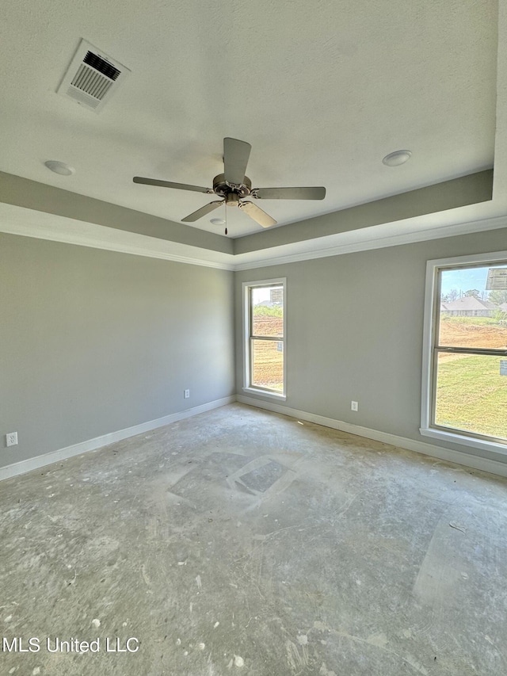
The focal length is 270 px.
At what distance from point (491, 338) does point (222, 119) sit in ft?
9.89

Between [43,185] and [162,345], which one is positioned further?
[162,345]

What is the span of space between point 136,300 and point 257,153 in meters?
2.40

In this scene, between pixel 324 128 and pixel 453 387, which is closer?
pixel 324 128

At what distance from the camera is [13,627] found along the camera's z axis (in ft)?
4.44

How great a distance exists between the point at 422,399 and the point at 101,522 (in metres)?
3.23

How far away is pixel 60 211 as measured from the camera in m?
2.45

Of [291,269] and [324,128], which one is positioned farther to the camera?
[291,269]

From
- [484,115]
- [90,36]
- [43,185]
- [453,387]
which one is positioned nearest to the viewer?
[90,36]

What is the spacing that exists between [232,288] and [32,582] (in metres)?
4.10

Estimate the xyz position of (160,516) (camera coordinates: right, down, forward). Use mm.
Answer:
(-718, 1374, 2119)

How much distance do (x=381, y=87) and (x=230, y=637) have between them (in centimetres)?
282

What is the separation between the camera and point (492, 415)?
8.96ft

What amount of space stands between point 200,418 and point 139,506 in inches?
76.6

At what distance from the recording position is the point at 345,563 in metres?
1.72

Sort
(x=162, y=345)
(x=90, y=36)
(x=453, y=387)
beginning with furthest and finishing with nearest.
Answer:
(x=162, y=345) → (x=453, y=387) → (x=90, y=36)

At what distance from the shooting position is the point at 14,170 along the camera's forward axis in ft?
6.98

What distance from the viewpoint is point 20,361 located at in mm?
2721

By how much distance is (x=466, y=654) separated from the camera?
1247 millimetres

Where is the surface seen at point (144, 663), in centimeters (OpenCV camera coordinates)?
(-48, 144, 121)

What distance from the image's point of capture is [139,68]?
1.29 meters

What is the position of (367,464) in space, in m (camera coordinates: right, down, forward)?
(1.18, 1.31, 2.84)

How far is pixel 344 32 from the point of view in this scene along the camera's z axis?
1.13 meters
